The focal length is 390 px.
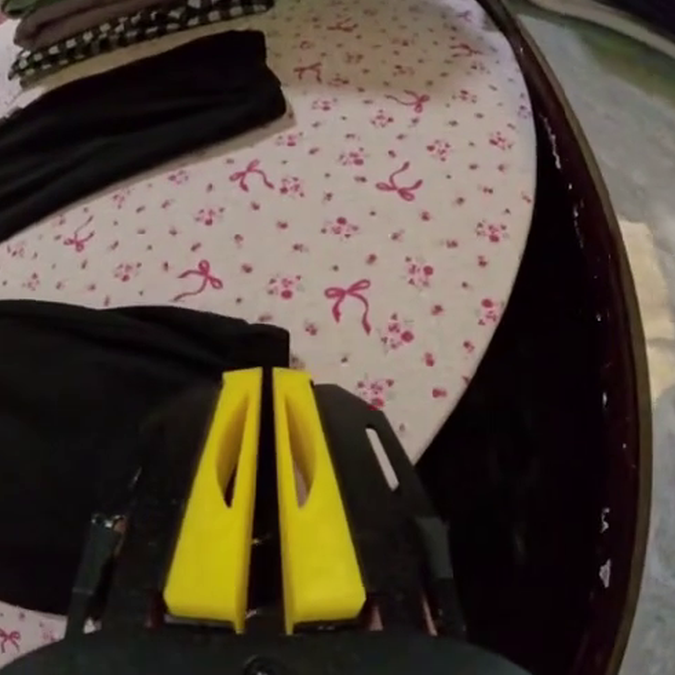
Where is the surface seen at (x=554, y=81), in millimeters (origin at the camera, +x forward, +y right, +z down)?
(259, 185, -207)

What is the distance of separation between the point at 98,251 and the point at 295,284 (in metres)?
0.165

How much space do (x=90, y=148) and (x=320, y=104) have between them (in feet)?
0.708

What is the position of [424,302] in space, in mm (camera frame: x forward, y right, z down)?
(236, 53, -22)

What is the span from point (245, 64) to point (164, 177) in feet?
0.476

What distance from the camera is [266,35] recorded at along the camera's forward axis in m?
0.355

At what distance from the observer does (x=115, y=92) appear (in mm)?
323

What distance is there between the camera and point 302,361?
0.226 m

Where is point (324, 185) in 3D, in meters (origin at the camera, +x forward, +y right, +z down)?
(0.271, -0.007, -0.109)

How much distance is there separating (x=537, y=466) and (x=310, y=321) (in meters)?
0.165

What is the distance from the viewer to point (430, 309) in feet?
0.770

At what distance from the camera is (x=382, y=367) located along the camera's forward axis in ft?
0.733

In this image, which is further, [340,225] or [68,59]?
[68,59]

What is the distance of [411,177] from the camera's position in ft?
0.887

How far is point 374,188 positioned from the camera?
0.878 ft

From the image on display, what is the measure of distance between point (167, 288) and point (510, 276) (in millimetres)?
228

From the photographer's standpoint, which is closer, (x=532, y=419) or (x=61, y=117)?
(x=532, y=419)

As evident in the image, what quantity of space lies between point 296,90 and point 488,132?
0.167 m

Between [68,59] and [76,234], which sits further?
[68,59]

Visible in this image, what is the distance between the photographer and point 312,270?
0.247 m

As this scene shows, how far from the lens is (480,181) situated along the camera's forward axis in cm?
26.8
